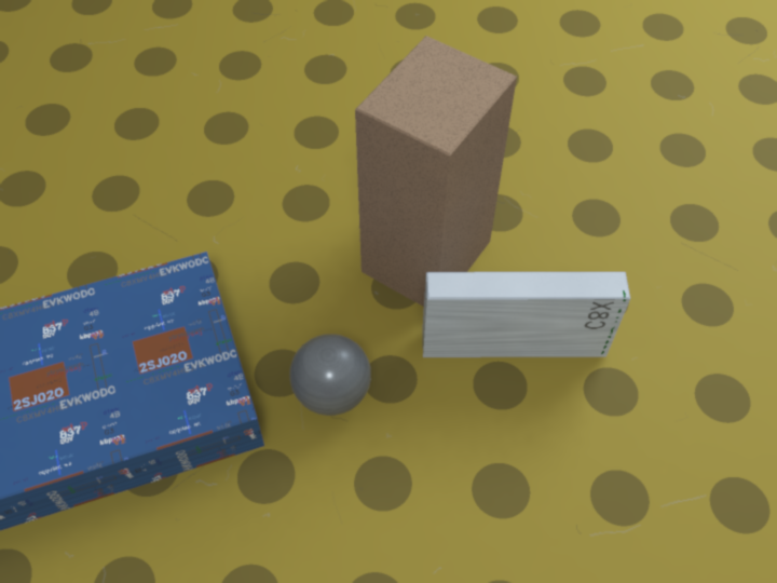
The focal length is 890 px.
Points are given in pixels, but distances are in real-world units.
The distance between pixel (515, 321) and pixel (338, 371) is 90 millimeters.
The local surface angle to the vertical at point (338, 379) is 52 deg.
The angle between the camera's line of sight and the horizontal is 56 deg.
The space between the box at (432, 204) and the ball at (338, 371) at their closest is 50 millimeters.
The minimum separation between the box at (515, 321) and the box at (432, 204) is 11 millimeters.
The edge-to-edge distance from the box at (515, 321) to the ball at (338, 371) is 31 millimeters.
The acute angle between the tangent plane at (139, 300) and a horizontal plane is 0 deg.
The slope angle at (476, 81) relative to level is 0 deg.
